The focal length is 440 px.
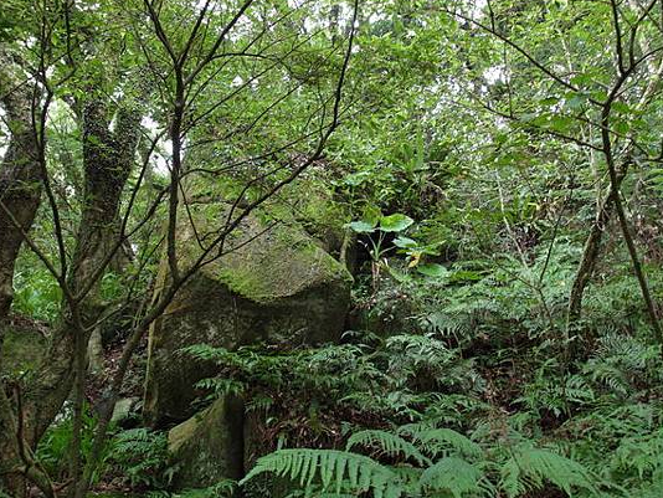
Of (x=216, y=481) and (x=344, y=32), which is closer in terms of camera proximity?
(x=344, y=32)

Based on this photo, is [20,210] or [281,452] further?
[20,210]

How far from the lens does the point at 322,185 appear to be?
2.30m

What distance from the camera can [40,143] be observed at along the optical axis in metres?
1.76

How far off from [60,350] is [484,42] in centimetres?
324

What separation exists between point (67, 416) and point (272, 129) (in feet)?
13.1

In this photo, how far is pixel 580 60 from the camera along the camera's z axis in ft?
14.3

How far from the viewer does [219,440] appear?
3566mm

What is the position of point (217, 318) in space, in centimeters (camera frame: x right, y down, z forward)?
(-103, 63, 412)

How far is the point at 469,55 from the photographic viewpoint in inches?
89.7

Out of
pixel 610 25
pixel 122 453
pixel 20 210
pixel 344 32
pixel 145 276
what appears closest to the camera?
pixel 344 32

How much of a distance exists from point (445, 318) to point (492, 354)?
56cm

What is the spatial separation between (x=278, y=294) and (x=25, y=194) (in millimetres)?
2061

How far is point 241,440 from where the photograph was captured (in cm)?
365

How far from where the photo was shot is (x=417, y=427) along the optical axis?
264 centimetres

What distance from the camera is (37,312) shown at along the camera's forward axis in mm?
5895

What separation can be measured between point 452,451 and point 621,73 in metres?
1.96

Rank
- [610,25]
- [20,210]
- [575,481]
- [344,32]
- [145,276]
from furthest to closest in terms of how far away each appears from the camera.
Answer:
[145,276], [20,210], [610,25], [344,32], [575,481]

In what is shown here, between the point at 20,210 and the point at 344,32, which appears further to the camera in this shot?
the point at 20,210

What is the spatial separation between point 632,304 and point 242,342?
134 inches

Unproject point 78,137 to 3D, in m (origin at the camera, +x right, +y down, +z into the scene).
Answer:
(-1.51, -0.67, 2.70)

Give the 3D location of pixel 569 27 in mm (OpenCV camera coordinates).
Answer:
(1838, -1708, 3346)

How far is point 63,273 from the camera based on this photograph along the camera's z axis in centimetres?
192
